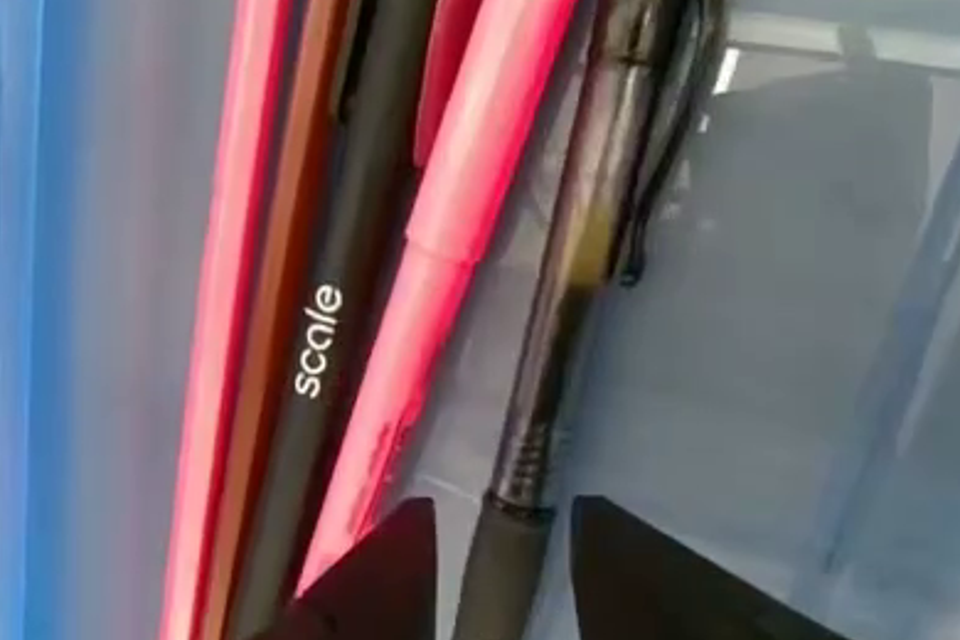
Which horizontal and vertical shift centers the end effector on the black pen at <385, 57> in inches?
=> left: 1 inch, up: 2 inches
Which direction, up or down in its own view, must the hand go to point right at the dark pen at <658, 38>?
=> up
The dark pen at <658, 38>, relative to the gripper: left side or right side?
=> right
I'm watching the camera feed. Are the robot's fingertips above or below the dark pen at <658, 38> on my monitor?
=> below
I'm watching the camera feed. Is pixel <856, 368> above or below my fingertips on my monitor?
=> above
